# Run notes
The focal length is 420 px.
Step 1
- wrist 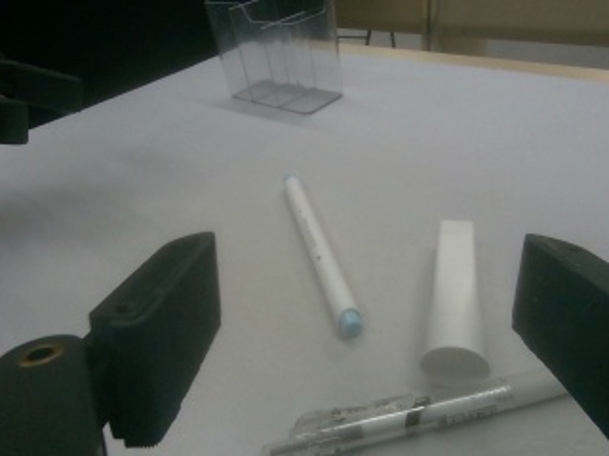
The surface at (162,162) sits 15 inches from the camera.
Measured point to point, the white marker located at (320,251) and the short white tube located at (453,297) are 3 inches apart.
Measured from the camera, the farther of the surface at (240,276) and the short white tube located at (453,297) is the surface at (240,276).
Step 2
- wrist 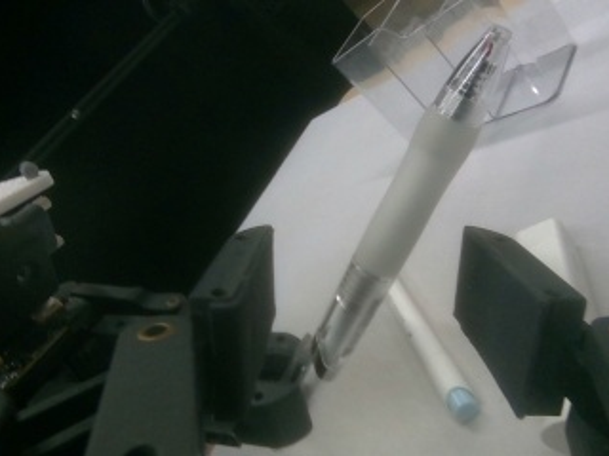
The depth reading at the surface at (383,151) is 16 inches.
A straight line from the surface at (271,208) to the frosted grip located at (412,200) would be 19 inches long.
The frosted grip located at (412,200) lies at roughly 4 inches from the camera.
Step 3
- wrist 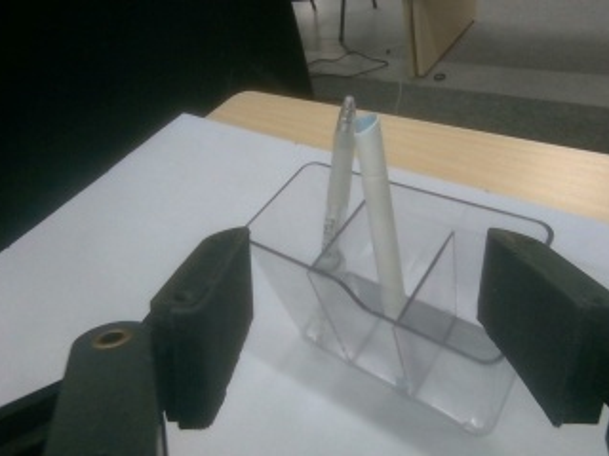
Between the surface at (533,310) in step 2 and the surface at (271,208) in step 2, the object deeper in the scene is the surface at (271,208) in step 2.
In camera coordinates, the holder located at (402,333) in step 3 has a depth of 7 inches.
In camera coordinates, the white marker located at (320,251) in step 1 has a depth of 9 inches.
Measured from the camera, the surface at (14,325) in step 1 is 10 inches away.
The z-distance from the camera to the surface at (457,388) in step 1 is 6 inches.
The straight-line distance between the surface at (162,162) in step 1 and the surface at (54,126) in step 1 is 8 inches.
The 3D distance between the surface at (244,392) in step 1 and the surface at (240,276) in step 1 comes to 3 inches.
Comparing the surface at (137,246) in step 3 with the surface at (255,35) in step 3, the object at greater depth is the surface at (255,35) in step 3.
